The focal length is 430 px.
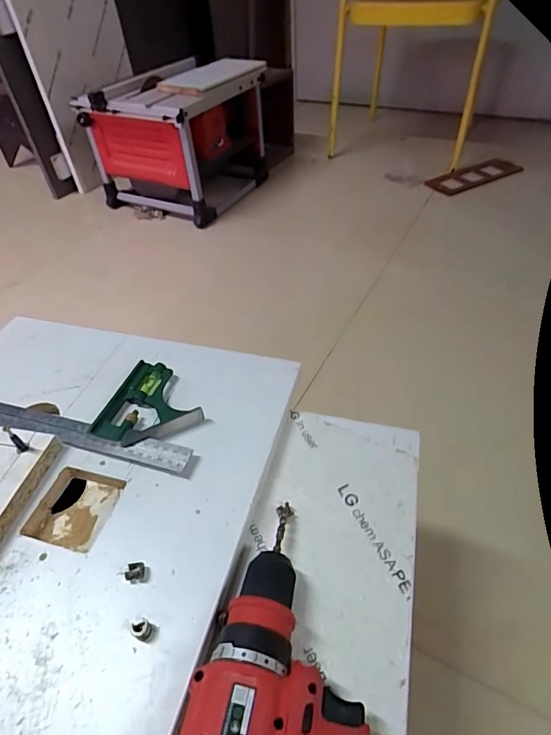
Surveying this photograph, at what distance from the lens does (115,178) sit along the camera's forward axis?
1.22 meters

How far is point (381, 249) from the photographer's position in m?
1.19

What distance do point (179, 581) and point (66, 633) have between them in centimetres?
8.2

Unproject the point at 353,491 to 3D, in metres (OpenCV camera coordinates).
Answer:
(0.069, 0.110, 0.387)

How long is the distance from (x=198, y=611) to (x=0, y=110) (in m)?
1.62

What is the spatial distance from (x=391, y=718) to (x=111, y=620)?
0.20 meters

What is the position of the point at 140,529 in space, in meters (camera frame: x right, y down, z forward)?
(-0.110, 0.132, 0.355)

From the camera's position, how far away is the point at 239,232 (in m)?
1.24

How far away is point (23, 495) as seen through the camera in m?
0.37

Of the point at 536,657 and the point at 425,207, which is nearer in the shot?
the point at 536,657

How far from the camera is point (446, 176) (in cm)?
136.8

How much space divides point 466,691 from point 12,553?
465 mm

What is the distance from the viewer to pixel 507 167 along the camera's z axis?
141.0 centimetres

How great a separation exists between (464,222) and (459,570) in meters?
0.97

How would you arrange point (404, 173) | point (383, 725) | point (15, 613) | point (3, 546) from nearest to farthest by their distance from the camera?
1. point (383, 725)
2. point (15, 613)
3. point (3, 546)
4. point (404, 173)

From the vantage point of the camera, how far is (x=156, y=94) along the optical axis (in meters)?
1.06

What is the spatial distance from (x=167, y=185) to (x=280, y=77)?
573 mm

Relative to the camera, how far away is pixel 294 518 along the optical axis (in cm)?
37.2

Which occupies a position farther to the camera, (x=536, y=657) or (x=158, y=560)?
(x=536, y=657)

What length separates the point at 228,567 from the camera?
33.2cm

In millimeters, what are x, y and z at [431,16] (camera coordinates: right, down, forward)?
(476, -1071, 1324)

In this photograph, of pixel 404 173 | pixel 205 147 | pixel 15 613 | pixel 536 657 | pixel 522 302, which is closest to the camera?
pixel 15 613

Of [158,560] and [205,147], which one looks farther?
[205,147]
